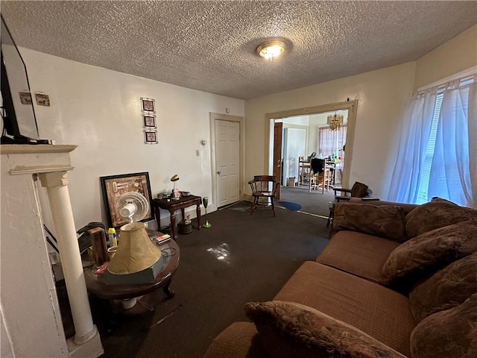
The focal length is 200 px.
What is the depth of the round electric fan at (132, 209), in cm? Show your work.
Opposite edges: (115, 206), (149, 206)
True size ≈ 33.2 cm
Size in pixels = 149 − 115 = 34 px
Distance from the camera = focal length × true size ÷ size in pixels = 200 × 33.2 ÷ 34 = 195.3 cm
